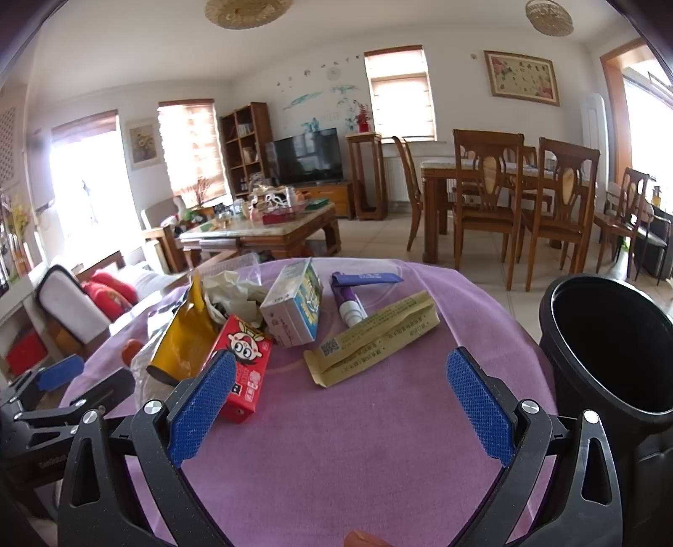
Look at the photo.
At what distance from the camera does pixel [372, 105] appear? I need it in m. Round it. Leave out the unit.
2.9

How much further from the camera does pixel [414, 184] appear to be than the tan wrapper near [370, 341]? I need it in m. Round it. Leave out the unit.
1.9

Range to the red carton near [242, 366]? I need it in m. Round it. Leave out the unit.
0.2

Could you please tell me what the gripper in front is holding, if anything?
Nothing; it's empty.

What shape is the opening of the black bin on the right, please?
The bin's opening is round.

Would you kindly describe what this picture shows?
A robot's grippers reach over a purple-covered table with assorted packages and a tube on it, in a bright living and dining room with wooden furniture and a television.

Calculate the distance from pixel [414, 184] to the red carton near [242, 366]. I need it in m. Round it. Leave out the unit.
2.2

